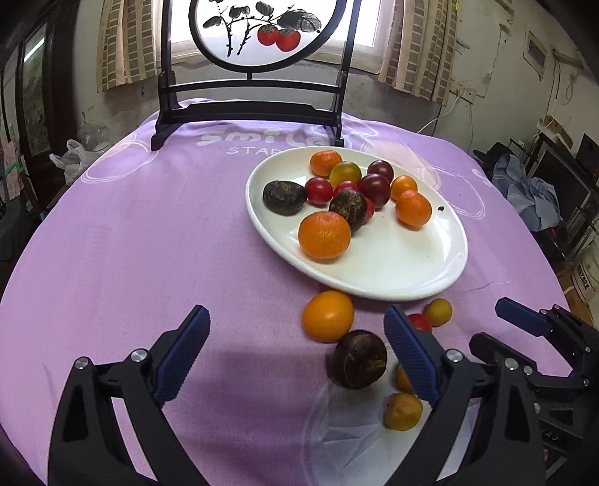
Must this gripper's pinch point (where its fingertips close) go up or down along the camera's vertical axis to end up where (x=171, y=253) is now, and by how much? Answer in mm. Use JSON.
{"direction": "up", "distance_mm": 28}

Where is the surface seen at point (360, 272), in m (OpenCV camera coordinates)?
(0.057, 0.023, 0.199)

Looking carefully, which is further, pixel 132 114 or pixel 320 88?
pixel 132 114

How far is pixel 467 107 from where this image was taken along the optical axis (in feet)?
2.625

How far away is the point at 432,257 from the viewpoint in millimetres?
222

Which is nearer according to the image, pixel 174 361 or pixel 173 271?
pixel 174 361

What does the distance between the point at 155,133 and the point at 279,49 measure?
0.275 m

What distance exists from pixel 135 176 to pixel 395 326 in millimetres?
362

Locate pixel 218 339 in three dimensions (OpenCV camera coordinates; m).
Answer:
(-0.057, 0.069, 0.153)

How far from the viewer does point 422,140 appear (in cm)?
47.4

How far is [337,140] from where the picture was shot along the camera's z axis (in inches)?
14.68

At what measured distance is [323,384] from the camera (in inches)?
5.49

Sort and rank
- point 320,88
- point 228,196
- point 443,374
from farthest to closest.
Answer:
point 320,88 → point 228,196 → point 443,374

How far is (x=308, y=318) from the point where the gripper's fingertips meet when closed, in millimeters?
26

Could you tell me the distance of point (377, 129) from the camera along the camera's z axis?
0.467 m

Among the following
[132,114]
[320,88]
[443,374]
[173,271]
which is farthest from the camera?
[132,114]

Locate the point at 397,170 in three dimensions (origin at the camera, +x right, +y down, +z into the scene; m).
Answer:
(0.152, -0.114, 0.310)

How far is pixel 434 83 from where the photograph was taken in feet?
2.128

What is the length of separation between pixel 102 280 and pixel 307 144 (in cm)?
36.1

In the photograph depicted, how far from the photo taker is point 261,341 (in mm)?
157

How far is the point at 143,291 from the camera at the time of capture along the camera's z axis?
166 mm

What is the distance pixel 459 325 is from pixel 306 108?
42.4 cm

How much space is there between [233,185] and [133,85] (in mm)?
1115

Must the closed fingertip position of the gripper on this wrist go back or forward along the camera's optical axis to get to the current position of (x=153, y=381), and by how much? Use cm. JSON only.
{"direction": "back", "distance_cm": 7.2}

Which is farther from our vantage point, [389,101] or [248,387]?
[389,101]

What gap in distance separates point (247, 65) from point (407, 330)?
448 millimetres

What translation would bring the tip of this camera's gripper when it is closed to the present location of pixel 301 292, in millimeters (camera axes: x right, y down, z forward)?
(5, 3, 58)
